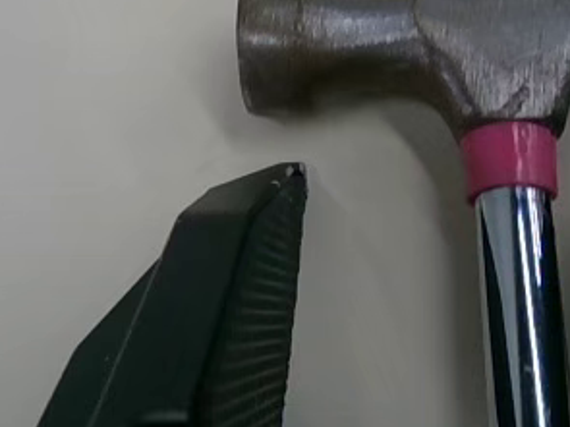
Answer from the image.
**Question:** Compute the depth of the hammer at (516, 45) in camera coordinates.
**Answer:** 92 millimeters

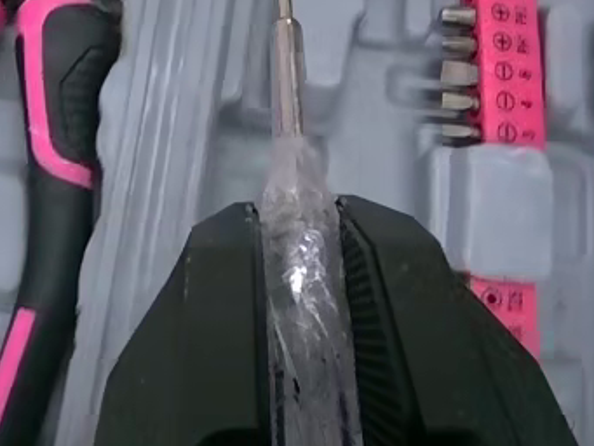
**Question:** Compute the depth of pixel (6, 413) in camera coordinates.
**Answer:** 133 millimeters

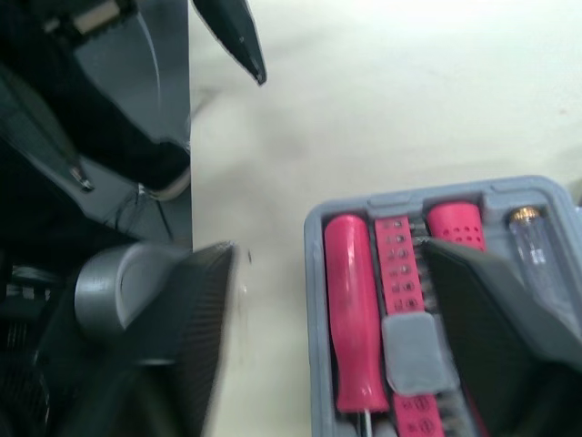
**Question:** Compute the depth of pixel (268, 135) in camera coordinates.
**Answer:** 232 millimeters

